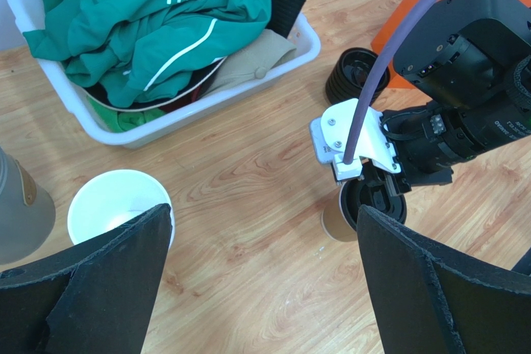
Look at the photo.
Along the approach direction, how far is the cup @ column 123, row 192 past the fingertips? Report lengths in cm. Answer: 10.4 centimeters
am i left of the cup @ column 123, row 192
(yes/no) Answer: no
